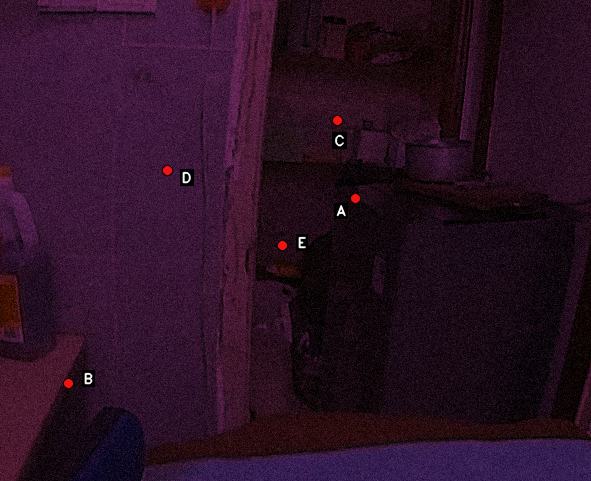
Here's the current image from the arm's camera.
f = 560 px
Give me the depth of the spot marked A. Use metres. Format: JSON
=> {"value_m": 1.51}
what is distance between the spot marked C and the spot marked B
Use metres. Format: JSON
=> {"value_m": 1.64}
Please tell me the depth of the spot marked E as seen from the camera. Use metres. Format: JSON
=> {"value_m": 2.03}
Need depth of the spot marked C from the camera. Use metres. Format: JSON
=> {"value_m": 2.11}
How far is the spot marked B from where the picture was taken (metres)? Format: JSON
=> {"value_m": 0.68}
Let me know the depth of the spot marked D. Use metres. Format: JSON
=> {"value_m": 0.76}
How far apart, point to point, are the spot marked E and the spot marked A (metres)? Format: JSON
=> {"value_m": 0.58}
